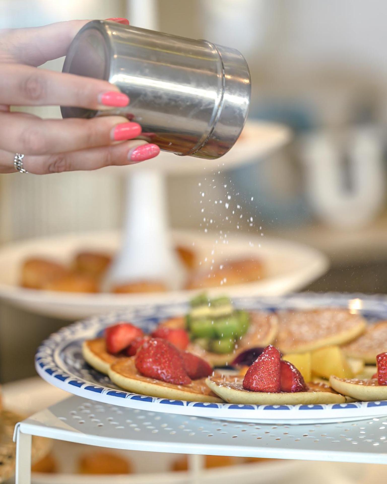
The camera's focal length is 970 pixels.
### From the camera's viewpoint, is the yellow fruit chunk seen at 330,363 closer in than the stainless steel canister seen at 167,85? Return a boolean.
False

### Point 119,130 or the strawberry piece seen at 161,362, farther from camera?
strawberry piece seen at 161,362

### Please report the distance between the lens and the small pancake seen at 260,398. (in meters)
0.516

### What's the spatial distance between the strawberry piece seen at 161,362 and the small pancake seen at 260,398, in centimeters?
6.6

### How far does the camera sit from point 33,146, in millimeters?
454

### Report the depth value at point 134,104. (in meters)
0.473

